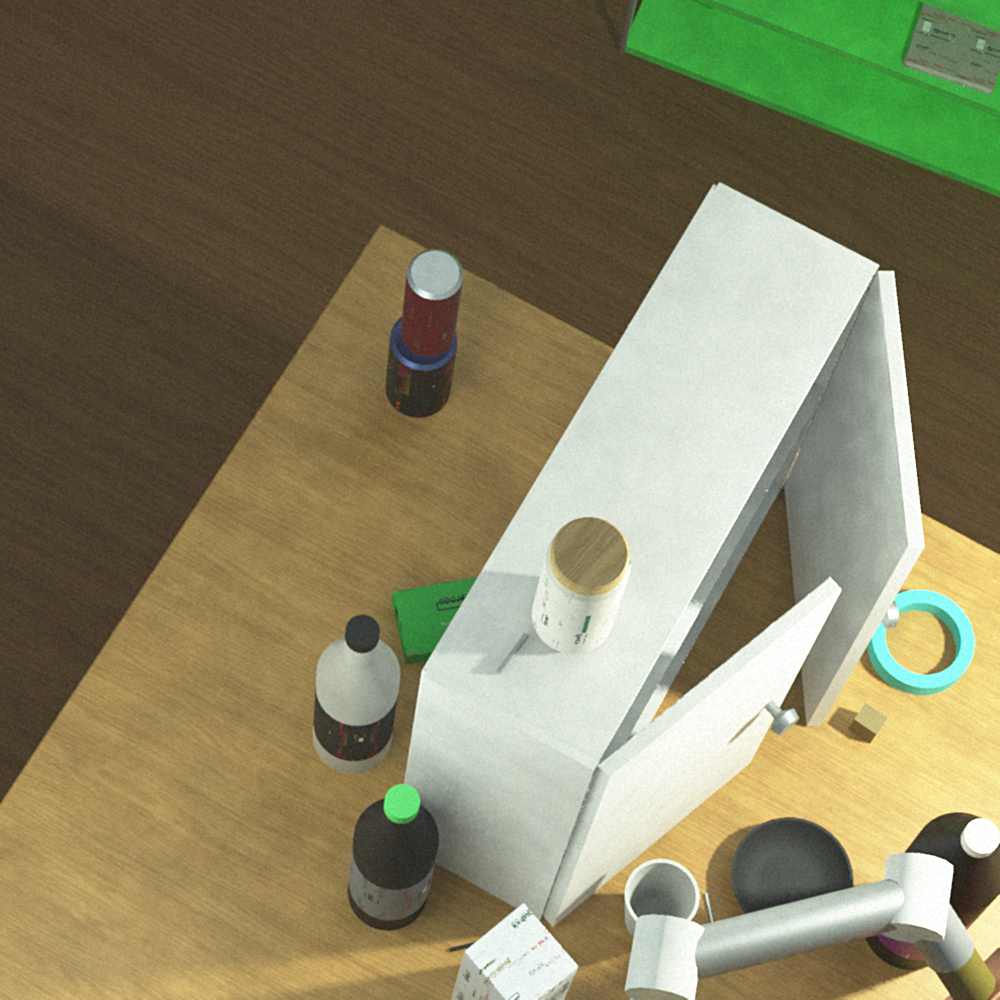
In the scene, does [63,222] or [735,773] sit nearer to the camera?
[735,773]

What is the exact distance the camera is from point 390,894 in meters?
2.627

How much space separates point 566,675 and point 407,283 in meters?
0.536

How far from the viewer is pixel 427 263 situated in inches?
107.64

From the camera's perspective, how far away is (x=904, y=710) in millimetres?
2875

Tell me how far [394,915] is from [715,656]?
426 mm

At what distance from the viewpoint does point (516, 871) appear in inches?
105.00

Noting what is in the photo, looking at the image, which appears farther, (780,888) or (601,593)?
(780,888)

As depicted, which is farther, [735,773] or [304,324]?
[304,324]

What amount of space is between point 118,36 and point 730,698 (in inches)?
71.59

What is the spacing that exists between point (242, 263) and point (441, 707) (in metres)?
1.527

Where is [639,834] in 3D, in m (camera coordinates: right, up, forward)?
(0.128, -0.307, 2.686)

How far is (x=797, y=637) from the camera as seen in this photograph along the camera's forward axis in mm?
2431

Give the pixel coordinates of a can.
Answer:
(431,302)

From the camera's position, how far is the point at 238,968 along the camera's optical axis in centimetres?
272.7

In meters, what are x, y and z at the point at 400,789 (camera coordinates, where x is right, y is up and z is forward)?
(-0.085, -0.247, 2.492)

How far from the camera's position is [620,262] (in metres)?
3.845

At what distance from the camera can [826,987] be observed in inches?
108.79
